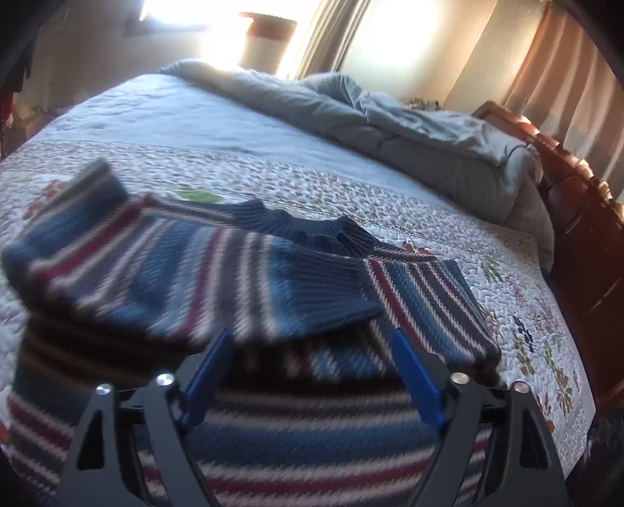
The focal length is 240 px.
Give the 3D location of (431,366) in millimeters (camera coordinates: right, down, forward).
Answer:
(49, 41, 83)

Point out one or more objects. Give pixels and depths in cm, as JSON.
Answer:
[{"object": "sleeve", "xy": [187, 273], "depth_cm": 16.9}, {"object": "bed", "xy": [194, 129], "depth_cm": 47.6}]

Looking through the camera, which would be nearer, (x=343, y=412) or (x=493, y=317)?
(x=343, y=412)

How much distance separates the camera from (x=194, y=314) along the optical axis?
5.67 inches

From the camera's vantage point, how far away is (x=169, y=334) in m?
0.126

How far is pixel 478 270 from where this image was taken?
1.295 feet

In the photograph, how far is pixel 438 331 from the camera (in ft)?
0.749

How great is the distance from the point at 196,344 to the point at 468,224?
25.17 inches

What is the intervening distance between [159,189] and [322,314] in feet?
0.918

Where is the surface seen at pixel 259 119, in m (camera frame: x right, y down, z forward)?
(-0.160, -0.446, 0.626)

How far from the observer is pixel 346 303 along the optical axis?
0.664ft

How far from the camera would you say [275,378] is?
15.3 centimetres

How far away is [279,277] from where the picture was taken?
0.671 ft

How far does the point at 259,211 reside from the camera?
0.295m

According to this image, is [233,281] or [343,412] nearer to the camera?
[343,412]

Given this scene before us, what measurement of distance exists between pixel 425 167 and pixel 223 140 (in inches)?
21.97

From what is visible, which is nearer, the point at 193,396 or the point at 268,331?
the point at 193,396

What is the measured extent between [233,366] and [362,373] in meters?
0.095
